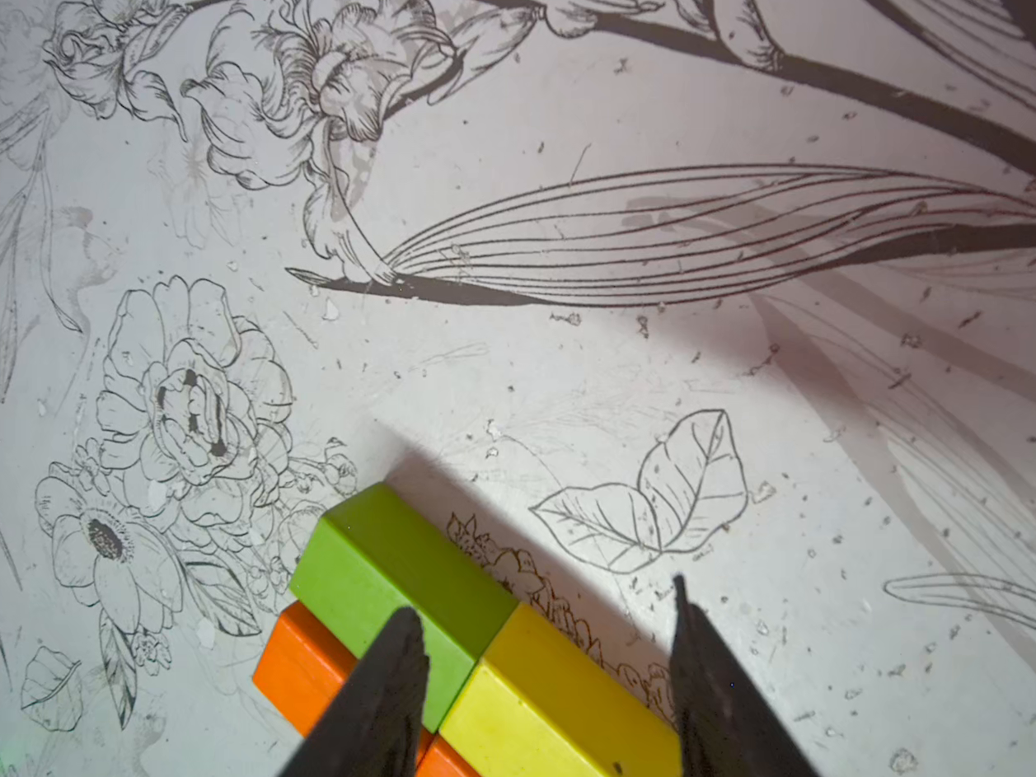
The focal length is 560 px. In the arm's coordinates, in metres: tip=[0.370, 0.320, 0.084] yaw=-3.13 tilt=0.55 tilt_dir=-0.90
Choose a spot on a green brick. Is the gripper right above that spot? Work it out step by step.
Green brick: pixel (379, 562)
Spot straight below the gripper: (634, 500)
Gap right in the picture ≈ -0.069 m
Gap up in the picture ≈ -0.017 m
Picture right, in the arm's axes = (cos(yaw), sin(yaw)) = (cos(-3.13), sin(-3.13)) = (-1.000, -0.012)
Picture up, in the arm's axes = (-sin(yaw), cos(yaw)) = (0.012, -1.000)
Move = gap right × picture right + gap up × picture up = -0.069 × (-1.000, -0.012) + (-0.017) × (0.012, -1.000) = (0.069, 0.018) m
Target = tip + move = (0.370, 0.320) + (0.069, 0.018) = (0.439, 0.338) m
Length of the move = √(0.069² + 0.018²) = 0.071 m
Lined up (within 0.02 m)? 0.071 ≥ 0.02, so no
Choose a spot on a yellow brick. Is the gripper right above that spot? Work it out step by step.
Yellow brick: pixel (544, 723)
Spot straight below the gripper: (634, 500)
Gap right in the picture ≈ -0.017 m
Gap up in the picture ≈ -0.048 m
Picture right, in the arm's axes = (cos(yaw), sin(yaw)) = (cos(-3.13), sin(-3.13)) = (-1.000, -0.012)
Picture up, in the arm's axes = (-sin(yaw), cos(yaw)) = (0.012, -1.000)
Move = gap right × picture right + gap up × picture up = -0.017 × (-1.000, -0.012) + (-0.048) × (0.012, -1.000) = (0.016, 0.048) m
Target = tip + move = (0.370, 0.320) + (0.016, 0.048) = (0.386, 0.368) m
Length of the move = √(0.016² + 0.048²) = 0.051 m
Lined up (within 0.02 m)? 0.051 ≥ 0.02, so no
